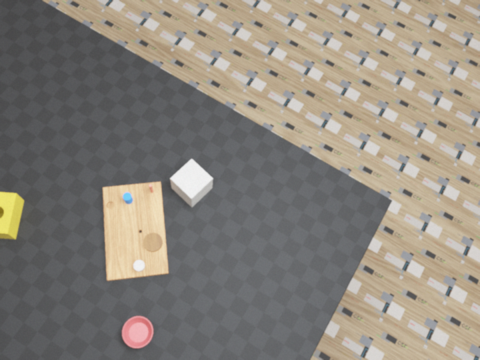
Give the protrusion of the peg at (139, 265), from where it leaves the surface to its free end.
0.4in
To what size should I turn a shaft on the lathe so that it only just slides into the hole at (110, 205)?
0.6in
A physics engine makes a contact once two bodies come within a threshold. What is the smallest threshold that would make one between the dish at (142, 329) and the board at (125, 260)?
2.8in
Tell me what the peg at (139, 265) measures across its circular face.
0.8in
